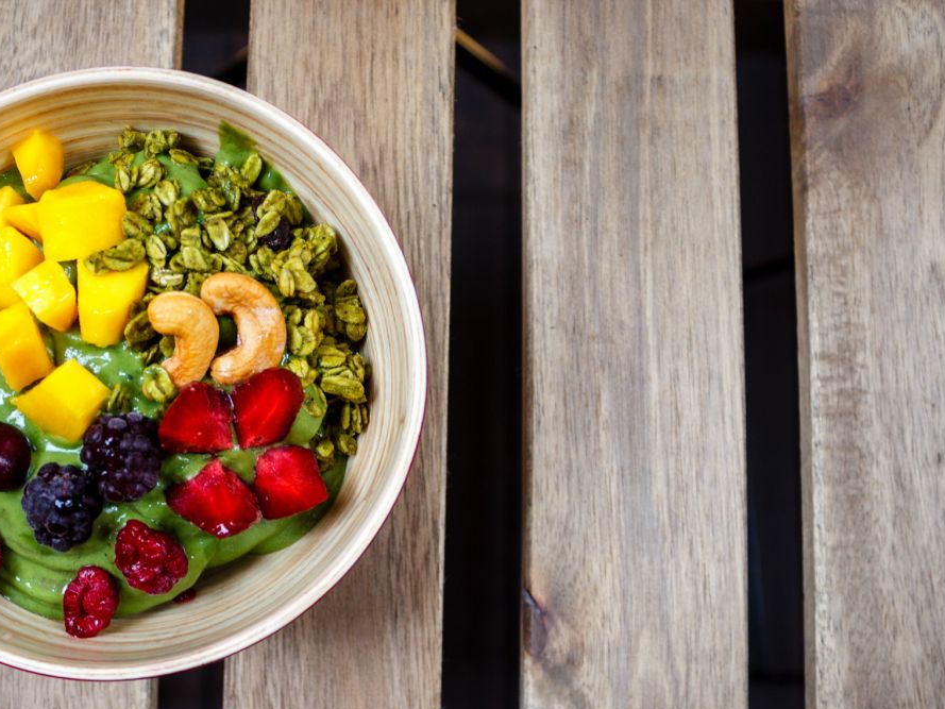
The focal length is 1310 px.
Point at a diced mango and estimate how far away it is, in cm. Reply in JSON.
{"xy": [64, 401], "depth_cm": 32.5}
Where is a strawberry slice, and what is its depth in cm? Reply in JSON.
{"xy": [216, 502], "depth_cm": 32.2}
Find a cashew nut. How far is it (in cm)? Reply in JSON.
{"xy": [249, 325], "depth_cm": 32.7}
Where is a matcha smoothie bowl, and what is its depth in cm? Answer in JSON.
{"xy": [118, 375], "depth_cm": 33.2}
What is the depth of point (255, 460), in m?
0.331
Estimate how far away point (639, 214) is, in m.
0.387
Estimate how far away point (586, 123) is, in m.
0.390
